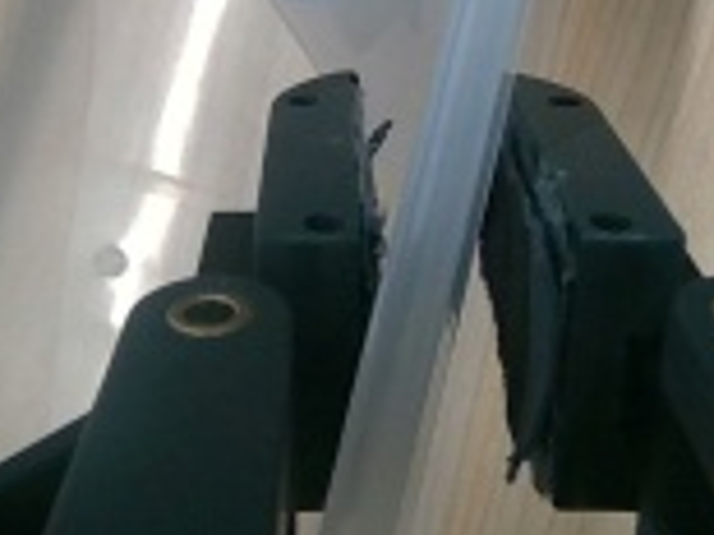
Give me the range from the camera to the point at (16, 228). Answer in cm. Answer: Its depth is about 19.1 centimetres.
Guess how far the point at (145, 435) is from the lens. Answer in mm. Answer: Its depth is about 65 millimetres.
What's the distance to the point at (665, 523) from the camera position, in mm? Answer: Its depth is about 83 millimetres.
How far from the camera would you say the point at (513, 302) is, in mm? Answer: Roughly 91 millimetres from the viewpoint.
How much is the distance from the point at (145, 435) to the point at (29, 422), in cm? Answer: Estimated: 12.8 centimetres.
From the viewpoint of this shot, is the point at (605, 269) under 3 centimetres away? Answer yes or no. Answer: no
